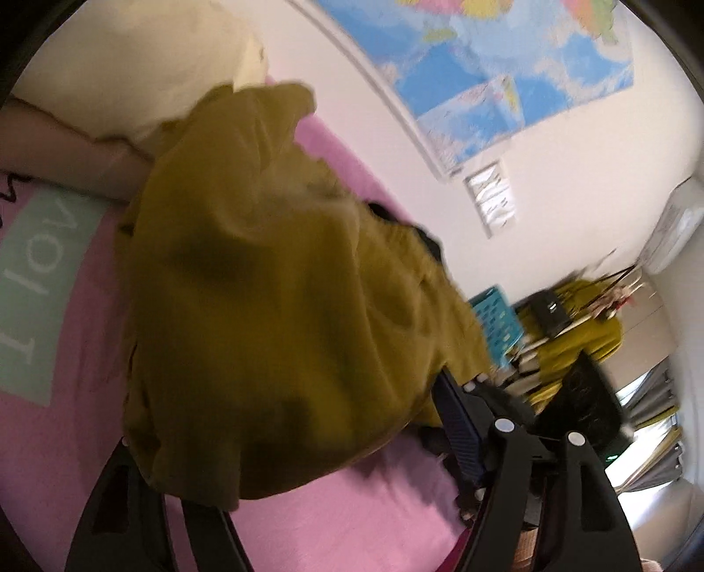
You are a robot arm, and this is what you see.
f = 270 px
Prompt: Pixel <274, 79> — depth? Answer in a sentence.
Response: It's 23.9cm away.

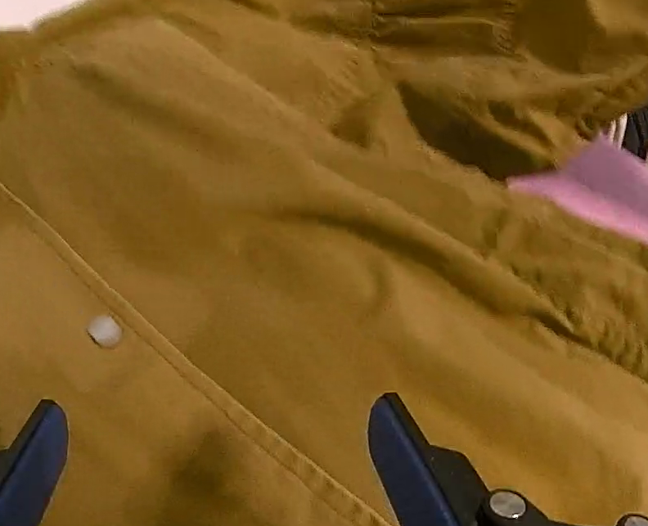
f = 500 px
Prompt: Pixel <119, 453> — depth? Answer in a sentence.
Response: It's 13.8cm away.

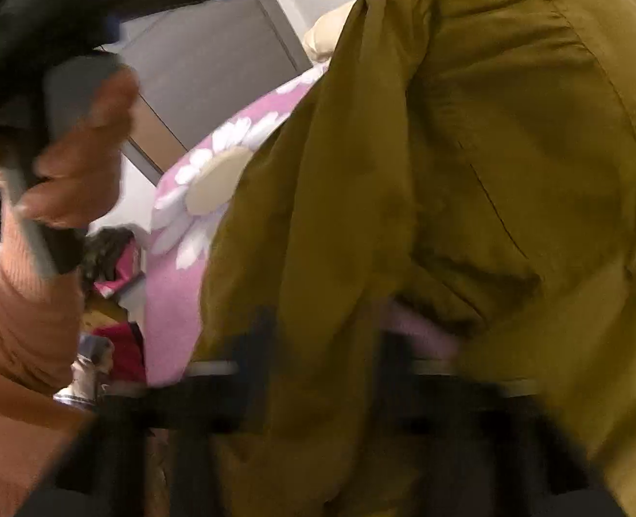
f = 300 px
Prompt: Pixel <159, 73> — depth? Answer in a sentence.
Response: It's 95.9cm away.

